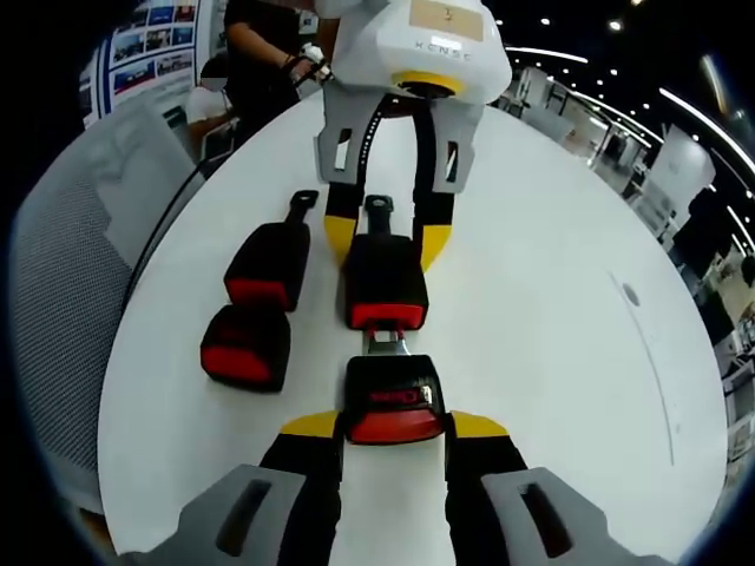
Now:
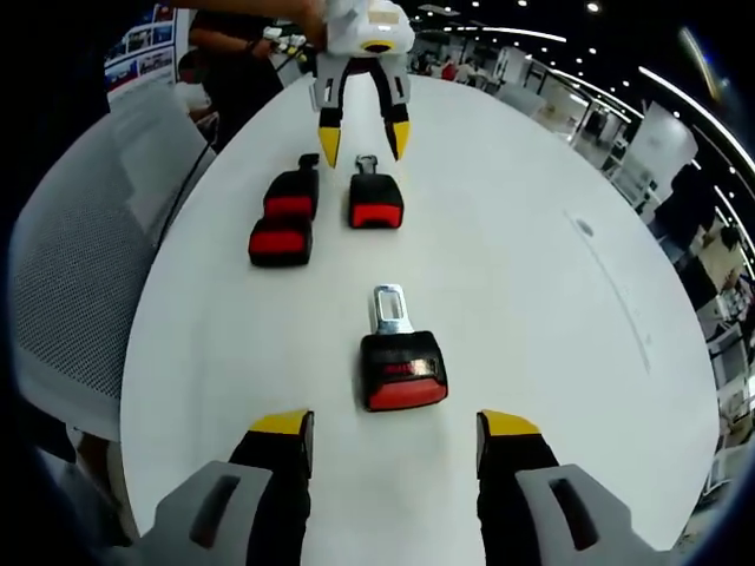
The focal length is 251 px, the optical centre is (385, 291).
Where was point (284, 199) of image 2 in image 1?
[253, 283]
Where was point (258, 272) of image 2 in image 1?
[221, 387]
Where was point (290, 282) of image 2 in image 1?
[260, 412]
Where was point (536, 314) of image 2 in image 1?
[576, 443]
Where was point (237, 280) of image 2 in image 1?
[197, 391]
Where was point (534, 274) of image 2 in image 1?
[583, 384]
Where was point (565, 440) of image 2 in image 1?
out of view
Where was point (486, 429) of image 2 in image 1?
on the gripper
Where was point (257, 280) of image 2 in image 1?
[220, 398]
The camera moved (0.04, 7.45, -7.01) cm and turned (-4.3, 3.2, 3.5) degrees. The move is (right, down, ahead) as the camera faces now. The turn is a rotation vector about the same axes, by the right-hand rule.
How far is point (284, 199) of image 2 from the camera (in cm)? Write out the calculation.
Same point in image 1: (253, 283)
Lens distortion: too large to triangulate
Estimated depth ≈ 20.7 cm
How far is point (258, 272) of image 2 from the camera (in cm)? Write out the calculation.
Same point in image 1: (221, 387)
Lens distortion: too large to triangulate
Estimated depth ≈ 19.5 cm
